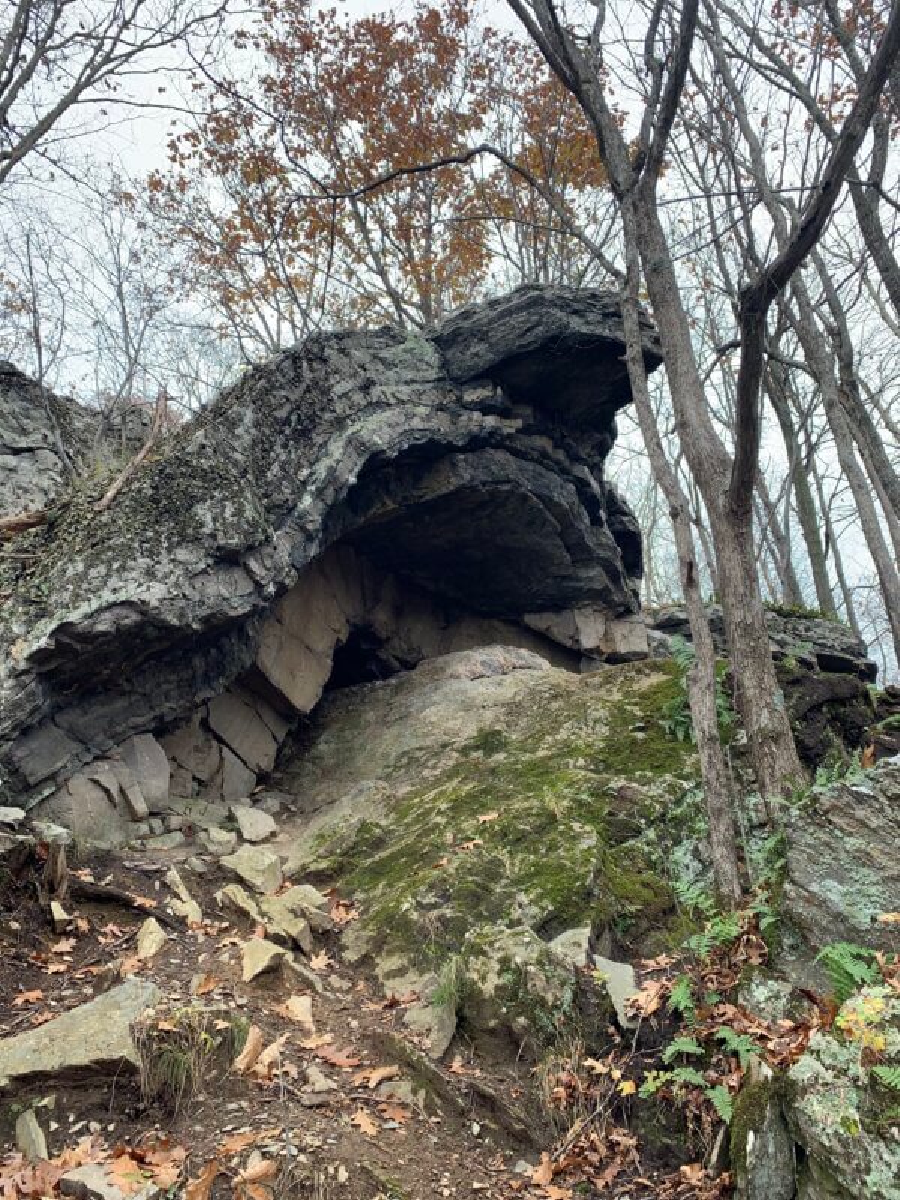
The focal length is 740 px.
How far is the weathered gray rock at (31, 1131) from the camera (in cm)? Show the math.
Edge pixels: (25, 1109), (38, 1161)
Physical span ≈ 23.9 cm
Span in the image = sqrt((38 - 25)^2 + (1161 - 1109)^2) = 54 px
Distance = focal length * physical span / span in the image = 740 * 23.9 / 54 = 327.5 cm
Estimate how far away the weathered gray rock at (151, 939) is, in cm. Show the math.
Edge pixels: (149, 917), (149, 960)
Physical span ≈ 28.7 cm
Span in the image = 960 - 917 = 43 px
Distance = focal length * physical span / span in the image = 740 * 28.7 / 43 = 493.9 cm
